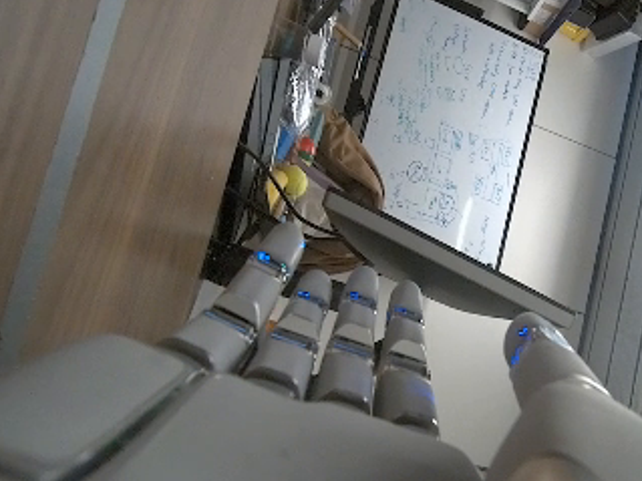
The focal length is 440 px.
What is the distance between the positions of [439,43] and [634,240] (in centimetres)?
131.0

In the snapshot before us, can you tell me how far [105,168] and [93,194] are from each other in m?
0.015

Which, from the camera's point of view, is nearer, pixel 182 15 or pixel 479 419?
pixel 182 15

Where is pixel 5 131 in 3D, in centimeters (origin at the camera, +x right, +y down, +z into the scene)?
(-11.2, -3.5, 20.5)

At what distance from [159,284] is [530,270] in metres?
2.234

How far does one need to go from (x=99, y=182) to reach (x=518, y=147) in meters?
2.119

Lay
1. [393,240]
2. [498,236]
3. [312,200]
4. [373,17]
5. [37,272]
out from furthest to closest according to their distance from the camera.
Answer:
1. [373,17]
2. [498,236]
3. [312,200]
4. [393,240]
5. [37,272]

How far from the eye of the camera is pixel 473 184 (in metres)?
2.027

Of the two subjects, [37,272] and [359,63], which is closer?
[37,272]

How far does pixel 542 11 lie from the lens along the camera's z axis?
2355mm

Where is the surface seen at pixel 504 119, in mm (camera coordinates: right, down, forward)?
(893, -546, 2088)

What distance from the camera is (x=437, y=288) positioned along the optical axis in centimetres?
61.4

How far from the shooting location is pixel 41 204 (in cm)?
23.4

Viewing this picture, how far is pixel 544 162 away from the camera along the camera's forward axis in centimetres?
234.5

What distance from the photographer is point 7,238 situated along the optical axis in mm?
218

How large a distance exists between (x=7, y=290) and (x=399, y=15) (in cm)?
225.6

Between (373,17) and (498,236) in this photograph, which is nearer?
(498,236)

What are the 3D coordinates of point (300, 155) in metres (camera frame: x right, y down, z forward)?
(-0.031, -0.166, 1.040)

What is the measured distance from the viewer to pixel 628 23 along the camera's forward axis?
2159 mm

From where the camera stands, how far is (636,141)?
2171mm

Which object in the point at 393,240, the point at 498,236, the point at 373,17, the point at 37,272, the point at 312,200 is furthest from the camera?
the point at 373,17

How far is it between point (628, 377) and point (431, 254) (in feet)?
5.760

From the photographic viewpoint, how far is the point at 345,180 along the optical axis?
1328mm
